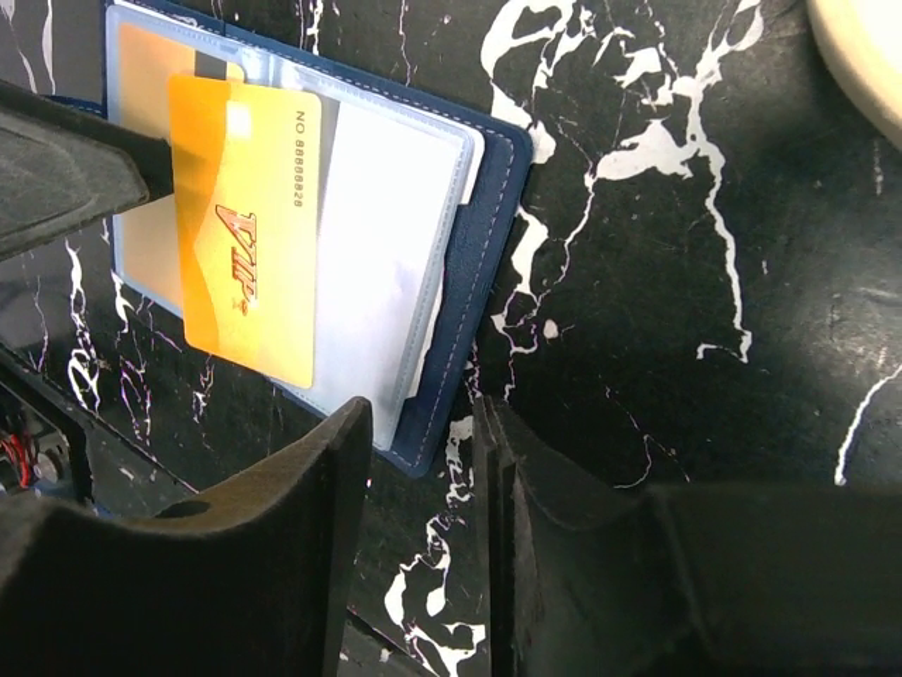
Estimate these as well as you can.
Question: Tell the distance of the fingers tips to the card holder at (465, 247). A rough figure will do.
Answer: 4 centimeters.

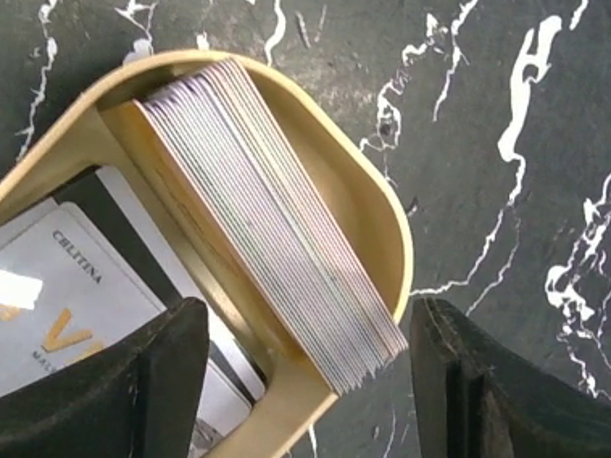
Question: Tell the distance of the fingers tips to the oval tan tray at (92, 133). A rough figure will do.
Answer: 8 centimeters.

